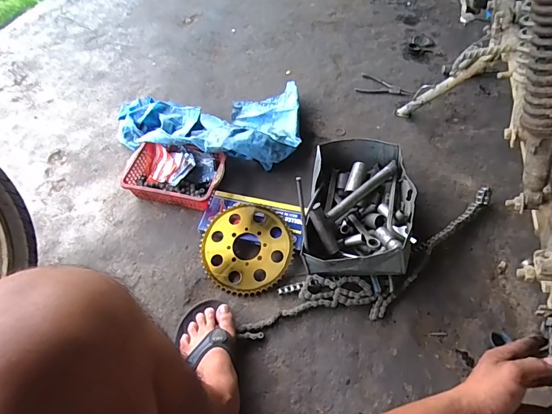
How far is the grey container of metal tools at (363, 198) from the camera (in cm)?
85.1
